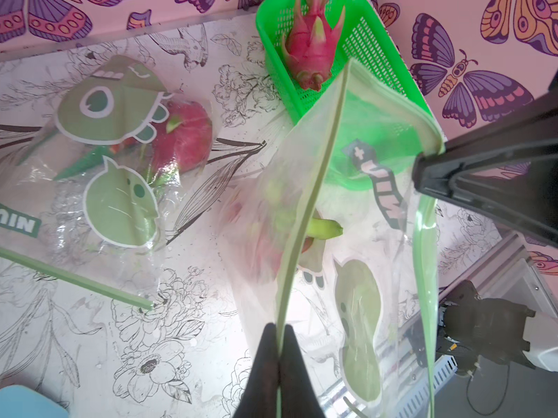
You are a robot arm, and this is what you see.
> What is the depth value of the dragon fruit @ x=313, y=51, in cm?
42.8 cm
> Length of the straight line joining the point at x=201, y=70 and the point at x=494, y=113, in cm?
65.4 cm
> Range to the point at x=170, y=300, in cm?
37.7 cm
